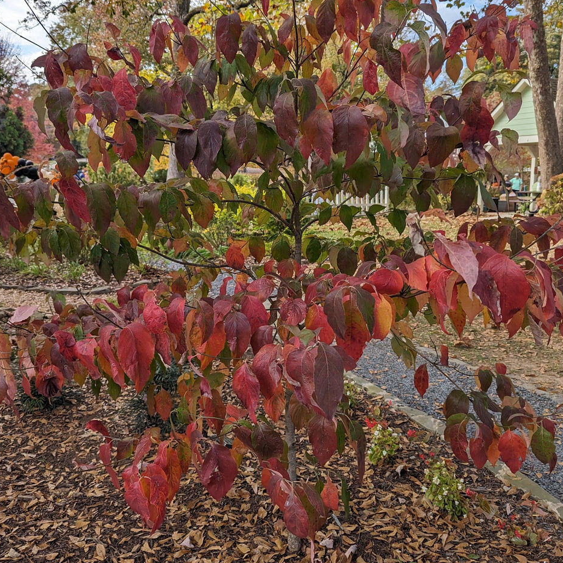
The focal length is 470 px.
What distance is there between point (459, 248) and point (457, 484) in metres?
1.66

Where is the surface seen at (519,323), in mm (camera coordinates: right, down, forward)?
(542, 96, 1085)

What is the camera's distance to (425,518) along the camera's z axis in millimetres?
2115

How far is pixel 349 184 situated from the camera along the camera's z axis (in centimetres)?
170

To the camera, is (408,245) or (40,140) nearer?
(408,245)

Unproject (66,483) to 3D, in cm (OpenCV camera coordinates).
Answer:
(-111, 104, 244)

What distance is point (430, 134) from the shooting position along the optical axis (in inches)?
46.3

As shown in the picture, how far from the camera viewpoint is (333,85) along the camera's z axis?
1653 mm

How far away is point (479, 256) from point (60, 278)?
23.3 feet

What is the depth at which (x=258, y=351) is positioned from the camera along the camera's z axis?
1090 millimetres

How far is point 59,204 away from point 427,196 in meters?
1.20

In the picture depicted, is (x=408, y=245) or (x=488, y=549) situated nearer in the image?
(x=408, y=245)

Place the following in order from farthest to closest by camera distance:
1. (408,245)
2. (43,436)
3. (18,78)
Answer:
(18,78) > (43,436) > (408,245)

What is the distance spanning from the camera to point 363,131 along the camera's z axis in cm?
100

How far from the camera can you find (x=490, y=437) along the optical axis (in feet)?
4.61

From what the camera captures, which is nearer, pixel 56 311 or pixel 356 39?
pixel 356 39

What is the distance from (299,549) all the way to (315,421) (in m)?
1.19

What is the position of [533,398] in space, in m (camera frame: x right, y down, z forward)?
(1.83, 0.85, 3.50)

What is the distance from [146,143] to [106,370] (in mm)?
652

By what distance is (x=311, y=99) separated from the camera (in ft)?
3.42

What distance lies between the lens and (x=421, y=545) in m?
1.96

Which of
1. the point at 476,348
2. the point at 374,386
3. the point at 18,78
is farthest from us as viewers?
the point at 18,78

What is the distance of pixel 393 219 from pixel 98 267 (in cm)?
99
